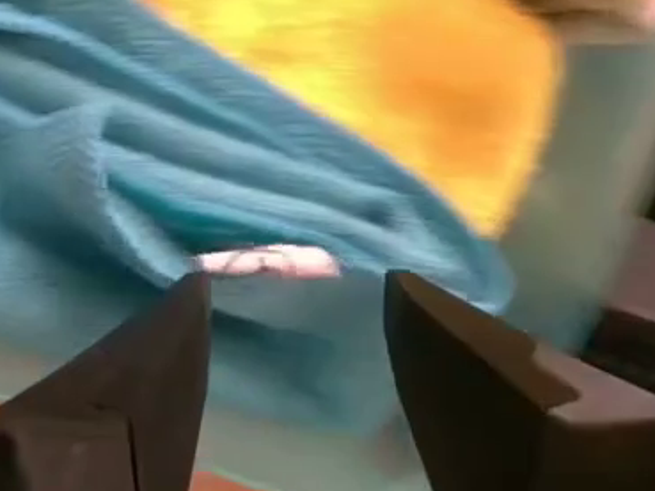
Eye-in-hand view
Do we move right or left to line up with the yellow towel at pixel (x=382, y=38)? right
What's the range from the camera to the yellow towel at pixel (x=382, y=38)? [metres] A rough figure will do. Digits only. 0.16
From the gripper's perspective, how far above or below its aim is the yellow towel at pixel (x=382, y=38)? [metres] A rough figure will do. 0.04 up
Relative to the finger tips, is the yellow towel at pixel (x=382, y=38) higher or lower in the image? higher
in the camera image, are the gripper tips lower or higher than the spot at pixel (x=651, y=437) higher
